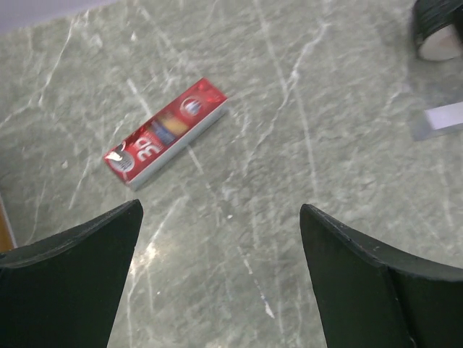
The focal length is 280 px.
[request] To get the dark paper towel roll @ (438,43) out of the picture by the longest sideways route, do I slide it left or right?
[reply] Left
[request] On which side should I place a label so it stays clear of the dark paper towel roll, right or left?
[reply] Left
